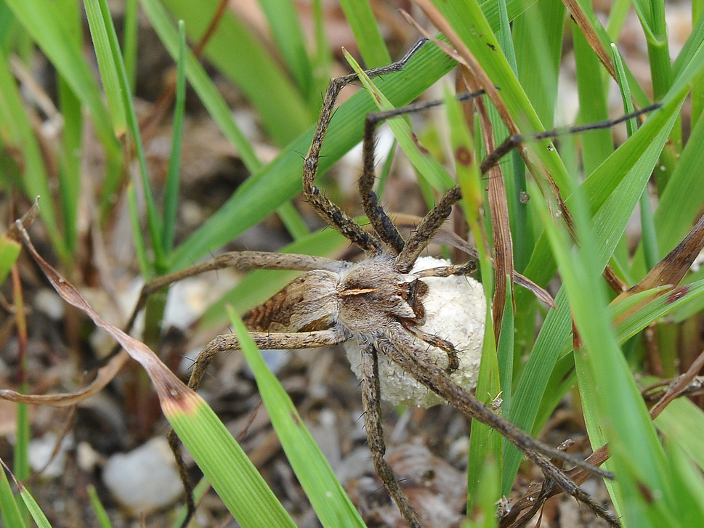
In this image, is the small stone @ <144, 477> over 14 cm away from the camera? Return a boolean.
False
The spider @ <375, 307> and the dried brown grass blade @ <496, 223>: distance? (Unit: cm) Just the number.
1.2
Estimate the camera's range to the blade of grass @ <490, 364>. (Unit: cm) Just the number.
5.3
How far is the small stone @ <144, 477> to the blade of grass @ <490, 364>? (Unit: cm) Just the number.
3.4
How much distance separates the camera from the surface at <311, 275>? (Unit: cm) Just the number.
6.9
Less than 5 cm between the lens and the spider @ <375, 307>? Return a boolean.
False
